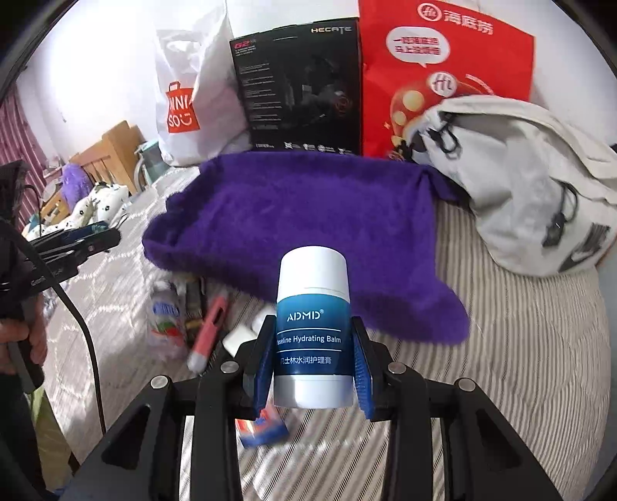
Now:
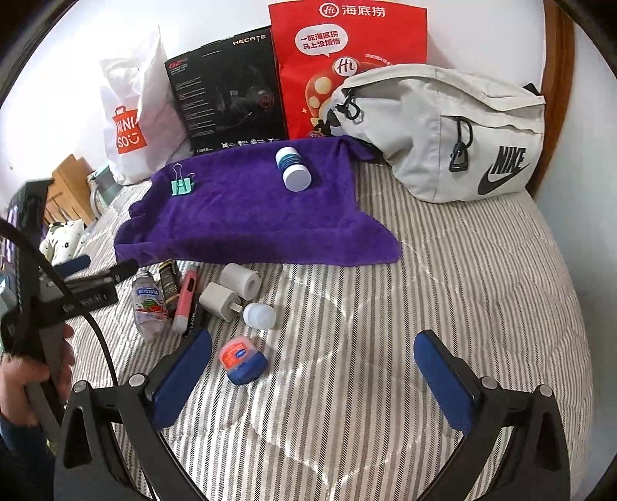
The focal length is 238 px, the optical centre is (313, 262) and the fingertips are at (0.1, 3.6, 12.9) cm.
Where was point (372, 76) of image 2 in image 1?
[478, 105]
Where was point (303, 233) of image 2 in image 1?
[364, 285]
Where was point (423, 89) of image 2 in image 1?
[538, 139]
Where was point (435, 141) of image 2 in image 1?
[536, 206]
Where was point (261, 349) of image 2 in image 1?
[284, 418]
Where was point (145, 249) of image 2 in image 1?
[173, 255]
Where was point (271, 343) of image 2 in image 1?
[297, 413]
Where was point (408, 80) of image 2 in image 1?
[522, 122]
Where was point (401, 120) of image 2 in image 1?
[503, 168]
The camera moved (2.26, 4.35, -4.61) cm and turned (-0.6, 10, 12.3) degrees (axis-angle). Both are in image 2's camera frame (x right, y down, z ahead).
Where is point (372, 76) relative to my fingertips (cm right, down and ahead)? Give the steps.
In image 1: (478, 105)
Lens distortion: too large to triangulate
Depth by eye ~ 20.6 cm
Right of the camera ~ 6.8 cm
Down from the camera ~ -21.4 cm
Offset = (right, down, depth) - fingertips = (6.8, -21.4, 20.6) - (0.1, 3.6, 12.9) = (6.7, -25.0, 7.7) cm
Is that point where the fingertips would close? no
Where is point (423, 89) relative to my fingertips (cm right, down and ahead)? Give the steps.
In image 1: (538, 139)
Lens distortion: too large to triangulate
Depth by eye ~ 18.0 cm
Right of the camera ~ 11.6 cm
Down from the camera ~ -18.2 cm
Offset = (right, down, depth) - fingertips = (11.6, -18.2, 18.0) - (0.1, 3.6, 12.9) = (11.5, -21.8, 5.1) cm
Is that point where the fingertips would close? no
